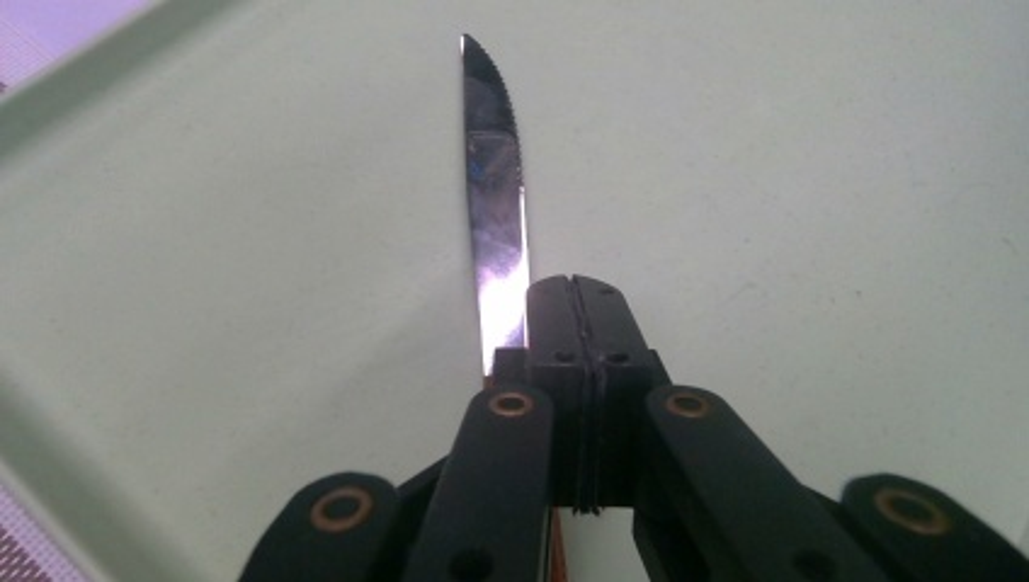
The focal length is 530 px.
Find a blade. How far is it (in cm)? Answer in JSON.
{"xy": [491, 153], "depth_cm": 14.9}
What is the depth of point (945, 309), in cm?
14.3
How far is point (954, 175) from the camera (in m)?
0.159
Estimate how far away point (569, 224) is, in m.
0.144
